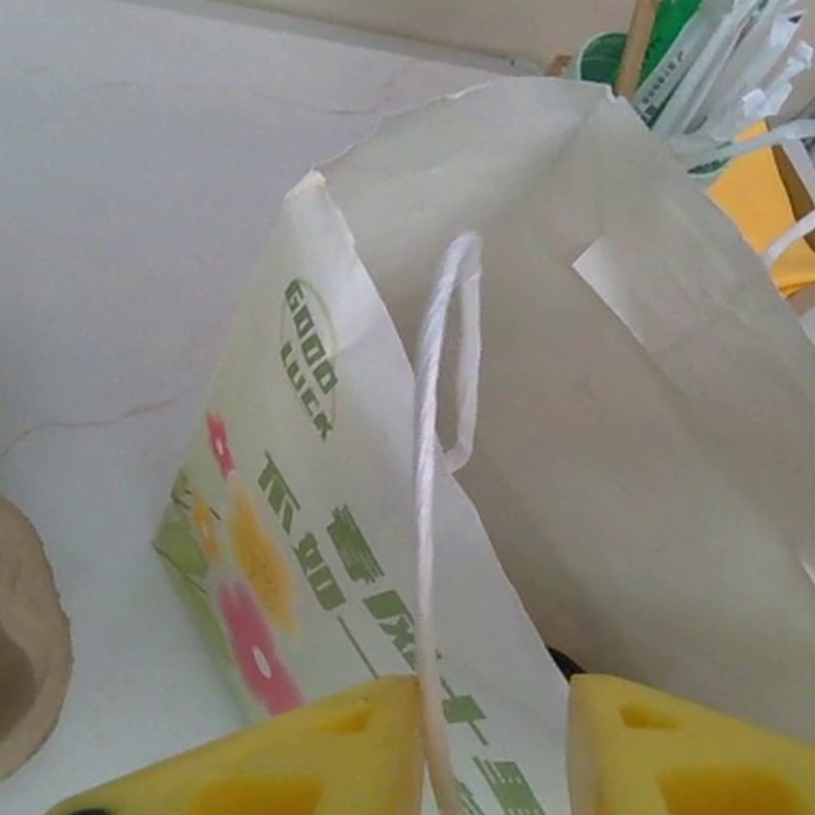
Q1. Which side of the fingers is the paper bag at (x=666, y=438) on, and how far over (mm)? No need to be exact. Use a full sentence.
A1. The TCP must translate sideways to align with the paper bag at (x=666, y=438), by 59 mm to the right.

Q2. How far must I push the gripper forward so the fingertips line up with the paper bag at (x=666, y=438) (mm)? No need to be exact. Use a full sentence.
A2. Looking down the gripper's axis, the fingertips are behind the paper bag at (x=666, y=438) by 180 mm.

